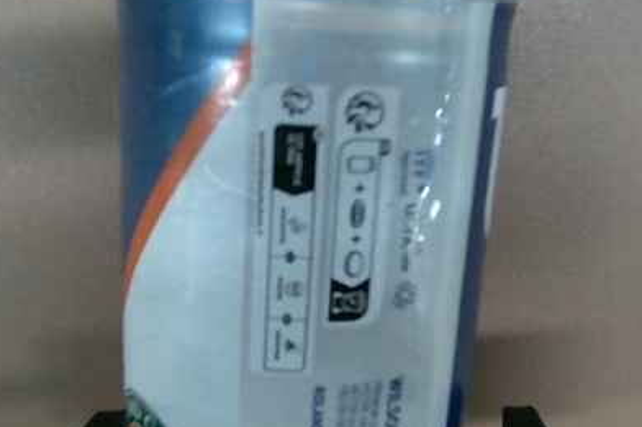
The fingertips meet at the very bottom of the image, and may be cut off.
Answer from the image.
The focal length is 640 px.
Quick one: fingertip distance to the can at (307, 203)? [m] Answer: 0.090
